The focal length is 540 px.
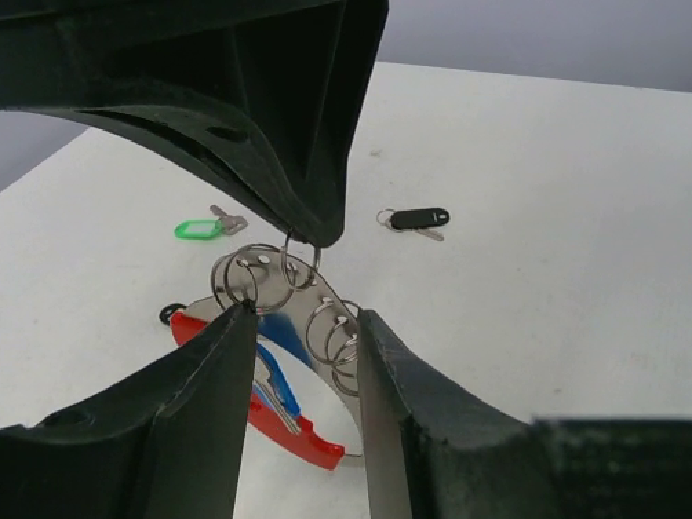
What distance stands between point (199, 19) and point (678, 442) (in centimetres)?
8.2

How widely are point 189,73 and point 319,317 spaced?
103mm

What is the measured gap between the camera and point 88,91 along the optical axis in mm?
69

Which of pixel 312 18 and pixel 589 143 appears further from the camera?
pixel 589 143

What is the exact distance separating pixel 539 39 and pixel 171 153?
1.973 feet

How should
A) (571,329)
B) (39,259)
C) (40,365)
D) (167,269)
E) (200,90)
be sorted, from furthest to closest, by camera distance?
(39,259) → (167,269) → (40,365) → (571,329) → (200,90)

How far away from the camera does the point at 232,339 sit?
0.116 metres

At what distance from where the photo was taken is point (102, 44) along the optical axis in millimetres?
68

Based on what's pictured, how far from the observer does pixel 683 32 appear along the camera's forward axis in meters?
0.553

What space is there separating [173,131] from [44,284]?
424mm

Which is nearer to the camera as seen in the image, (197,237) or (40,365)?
(40,365)

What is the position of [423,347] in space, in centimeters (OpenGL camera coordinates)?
(5.3, -6.0, -37.2)

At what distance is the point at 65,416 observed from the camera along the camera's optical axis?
0.238 feet

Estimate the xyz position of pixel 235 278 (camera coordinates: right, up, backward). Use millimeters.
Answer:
(-38, -7, -184)

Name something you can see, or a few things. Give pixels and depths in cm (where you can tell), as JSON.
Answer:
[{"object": "keyring", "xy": [199, 230]}, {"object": "plate", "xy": [345, 375], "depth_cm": 18.6}]

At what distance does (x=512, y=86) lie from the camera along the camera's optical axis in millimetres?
595

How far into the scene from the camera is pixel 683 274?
38.5 cm

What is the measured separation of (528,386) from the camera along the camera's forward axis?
34.1 centimetres
